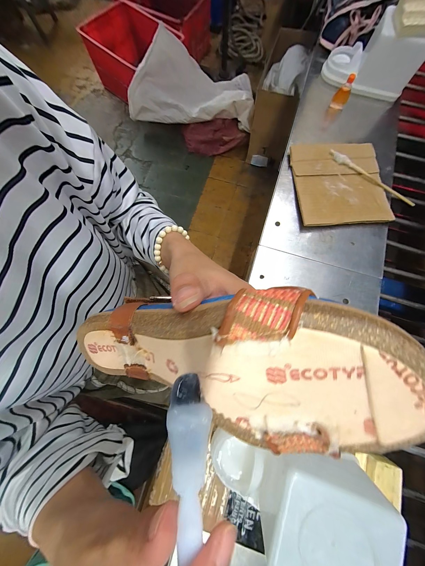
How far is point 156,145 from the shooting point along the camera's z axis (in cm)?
146.4

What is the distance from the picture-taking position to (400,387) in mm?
85

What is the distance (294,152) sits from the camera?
45.2cm

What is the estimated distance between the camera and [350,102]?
49.9 cm

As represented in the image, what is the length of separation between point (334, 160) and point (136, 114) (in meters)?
1.45

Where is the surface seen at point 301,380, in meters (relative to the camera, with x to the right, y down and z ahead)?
(0.042, 0.046, 0.095)

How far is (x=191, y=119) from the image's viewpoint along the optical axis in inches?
52.22

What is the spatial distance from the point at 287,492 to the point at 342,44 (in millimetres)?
901

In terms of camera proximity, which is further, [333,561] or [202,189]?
[202,189]

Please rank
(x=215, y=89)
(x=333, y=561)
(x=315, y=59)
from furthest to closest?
(x=215, y=89) > (x=315, y=59) > (x=333, y=561)

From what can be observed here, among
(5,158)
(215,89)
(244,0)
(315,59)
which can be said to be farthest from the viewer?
(244,0)

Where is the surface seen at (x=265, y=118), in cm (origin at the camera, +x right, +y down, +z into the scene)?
(28.7, -89.4, 110.3)

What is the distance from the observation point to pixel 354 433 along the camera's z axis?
9.6 cm

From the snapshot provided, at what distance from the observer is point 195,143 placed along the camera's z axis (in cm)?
142.2

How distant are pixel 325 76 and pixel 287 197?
38.7 centimetres

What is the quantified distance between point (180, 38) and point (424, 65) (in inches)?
55.17

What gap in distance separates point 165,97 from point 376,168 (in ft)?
4.68

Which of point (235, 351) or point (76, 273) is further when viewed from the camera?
point (76, 273)

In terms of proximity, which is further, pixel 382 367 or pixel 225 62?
pixel 225 62

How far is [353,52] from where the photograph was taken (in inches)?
19.32

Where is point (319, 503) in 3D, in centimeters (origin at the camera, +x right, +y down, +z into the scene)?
(10.5, 21.6, 19.9)

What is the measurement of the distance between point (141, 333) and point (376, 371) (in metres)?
0.13

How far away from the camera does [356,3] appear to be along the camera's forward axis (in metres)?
0.47
